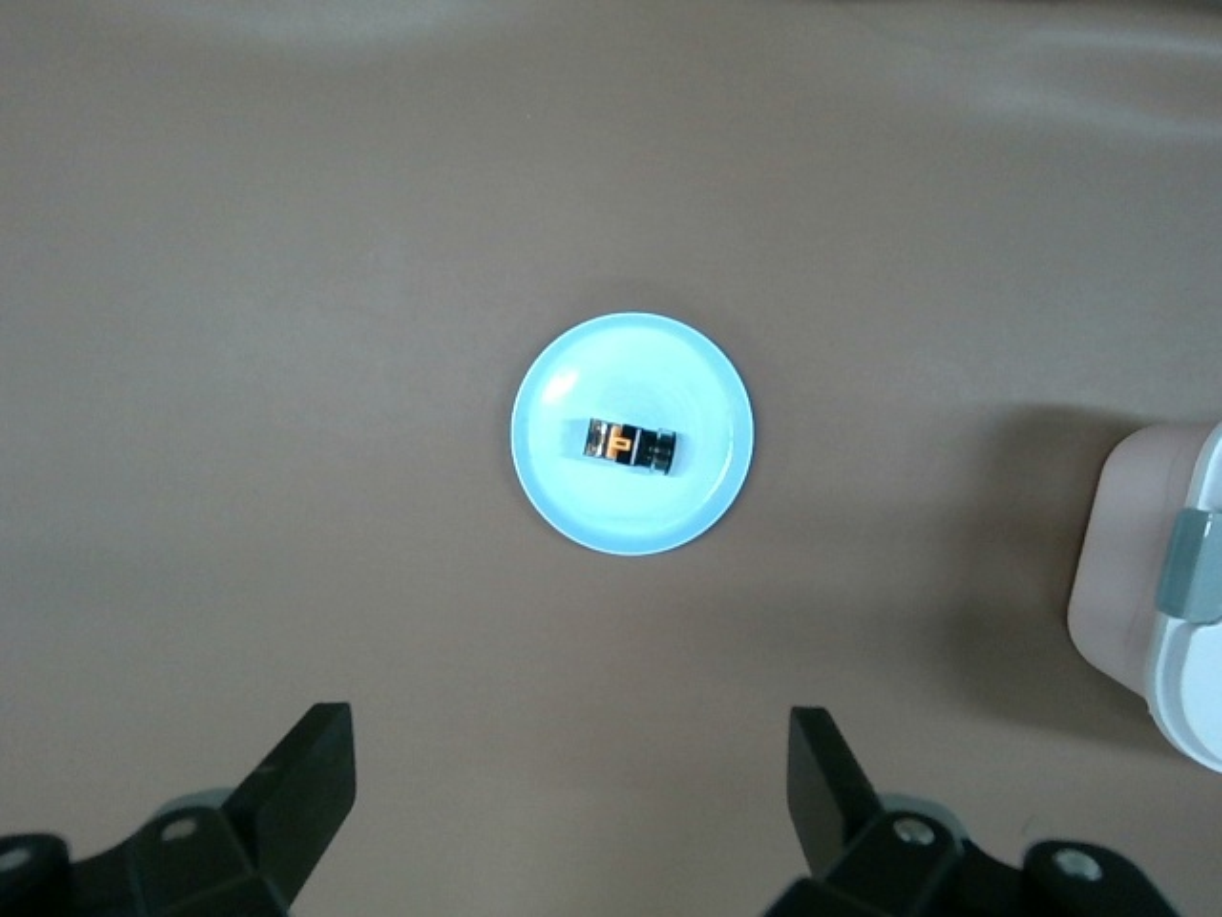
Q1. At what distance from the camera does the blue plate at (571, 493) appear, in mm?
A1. around 584 mm

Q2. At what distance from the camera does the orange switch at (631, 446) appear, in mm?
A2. around 548 mm

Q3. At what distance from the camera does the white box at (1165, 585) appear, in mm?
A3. around 438 mm

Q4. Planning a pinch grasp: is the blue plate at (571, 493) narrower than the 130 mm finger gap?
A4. no

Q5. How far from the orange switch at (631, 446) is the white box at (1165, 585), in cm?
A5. around 34.7 cm

